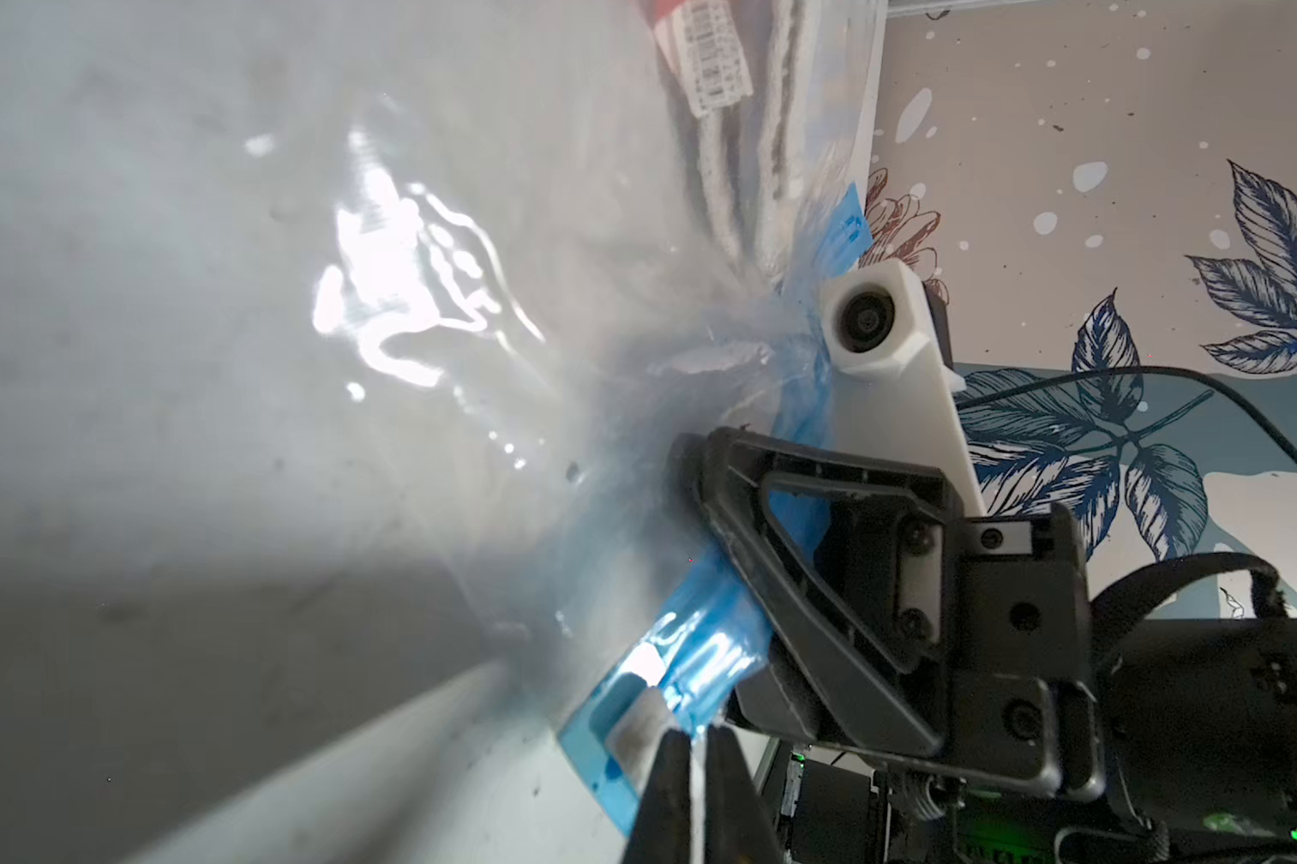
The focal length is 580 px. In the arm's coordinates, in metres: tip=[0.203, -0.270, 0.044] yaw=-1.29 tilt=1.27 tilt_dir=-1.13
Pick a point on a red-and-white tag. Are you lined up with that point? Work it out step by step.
Red-and-white tag: at (679, 34)
Where the gripper would land if it went straight down: (529, 705)
Gap right in the image ~ 0.051 m
Gap up in the image ~ 0.110 m
Image right, in the arm's axes = (cos(yaw), sin(yaw)) = (cos(-1.29), sin(-1.29)) = (0.277, -0.961)
Image up, in the arm's axes = (-sin(yaw), cos(yaw)) = (0.961, 0.277)
Move = gap right * image right + gap up * image up = 0.051 * (0.277, -0.961) + 0.110 * (0.961, 0.277) = (0.120, -0.019) m
Goal = tip + move = (0.203, -0.270) + (0.120, -0.019) = (0.323, -0.289) m
Length of the move = sqrt(0.120**2 + (-0.019)**2) = 0.121 m
Lined up (within 0.02 m)? 0.121 >= 0.02, so no
